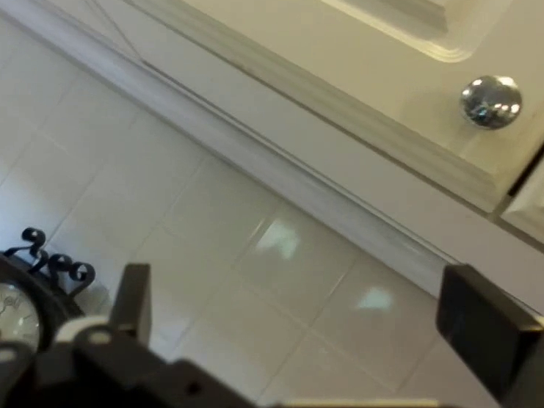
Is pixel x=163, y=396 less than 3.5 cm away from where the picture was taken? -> No.
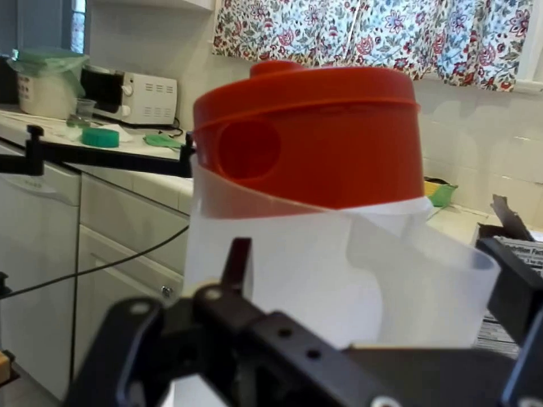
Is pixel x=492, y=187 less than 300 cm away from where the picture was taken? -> Yes.
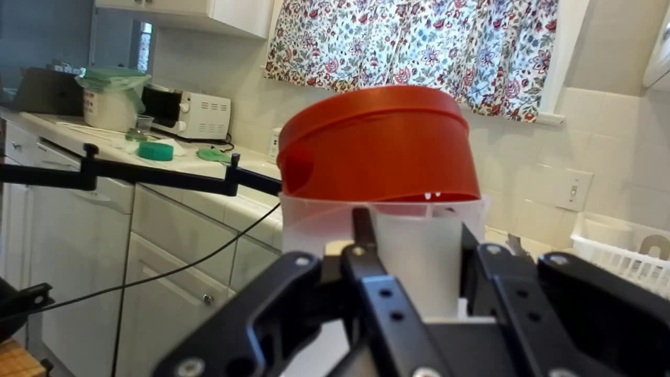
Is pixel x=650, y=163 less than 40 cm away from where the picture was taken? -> No.
